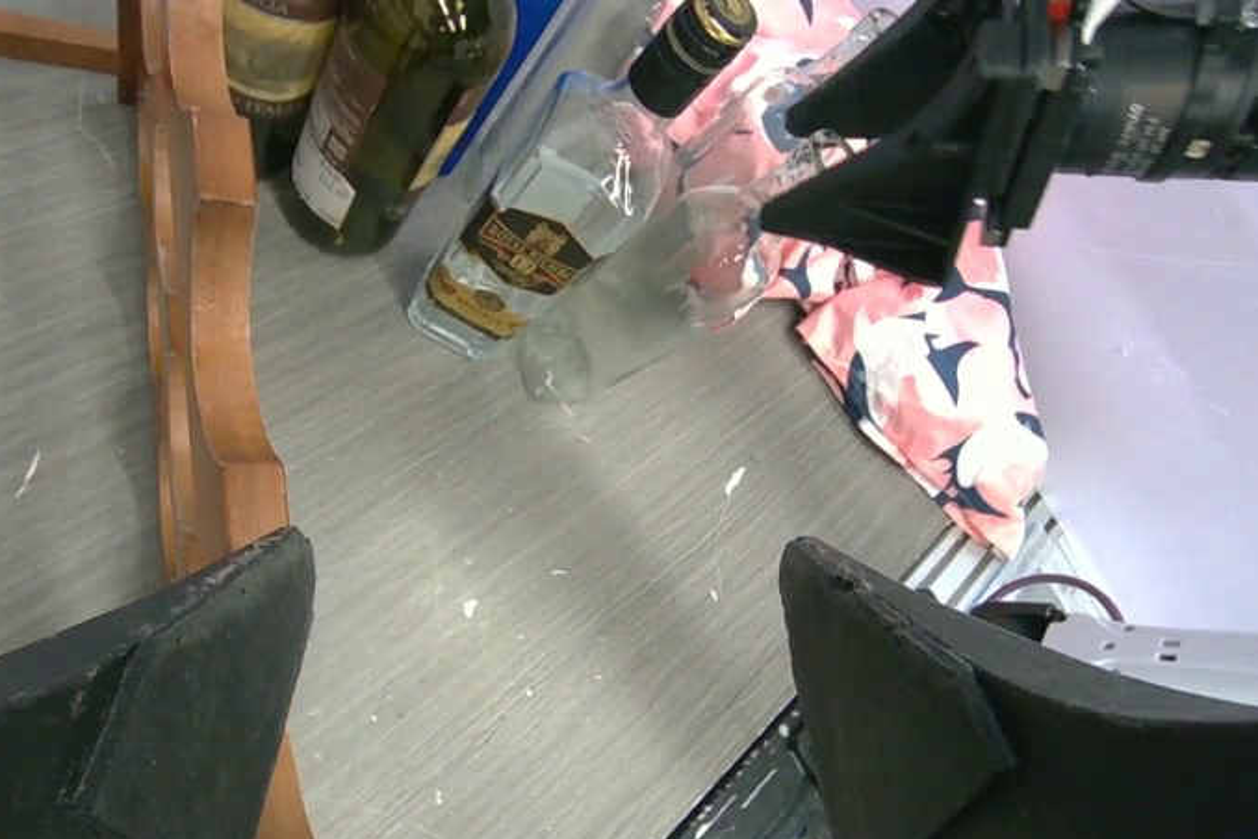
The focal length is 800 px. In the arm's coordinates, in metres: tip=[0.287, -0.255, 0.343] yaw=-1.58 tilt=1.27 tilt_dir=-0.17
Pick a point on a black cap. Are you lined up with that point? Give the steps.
Black cap: at (657, 84)
Spot straight below the gripper: (266, 677)
Gap right in the image: about 0.086 m
Gap up in the image: about 0.214 m
Image right, in the arm's axes = (cos(yaw), sin(yaw)) = (cos(-1.58), sin(-1.58)) = (-0.009, -1.000)
Image up, in the arm's axes = (-sin(yaw), cos(yaw)) = (1.000, -0.009)
Move = gap right * image right + gap up * image up = 0.086 * (-0.009, -1.000) + 0.214 * (1.000, -0.009) = (0.213, -0.088) m
New position = tip + move = (0.287, -0.255) + (0.213, -0.088) = (0.500, -0.343) m
Distance to move = sqrt(0.213^2 + (-0.088)^2) = 0.230 m
Lined up (within 0.02 m)? 0.230 >= 0.02, so no
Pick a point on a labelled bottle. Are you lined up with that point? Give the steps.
Labelled bottle: at (264, 64)
Spot straight below the gripper: (266, 677)
Gap right in the image: about -0.054 m
Gap up in the image: about 0.275 m
Image right, in the arm's axes = (cos(yaw), sin(yaw)) = (cos(-1.58), sin(-1.58)) = (-0.009, -1.000)
Image up, in the arm's axes = (-sin(yaw), cos(yaw)) = (1.000, -0.009)
Move = gap right * image right + gap up * image up = -0.054 * (-0.009, -1.000) + 0.275 * (1.000, -0.009) = (0.275, 0.052) m
New position = tip + move = (0.287, -0.255) + (0.275, 0.052) = (0.562, -0.203) m
Distance to move = sqrt(0.275^2 + 0.052^2) = 0.280 m
Lined up (within 0.02 m)? 0.280 >= 0.02, so no
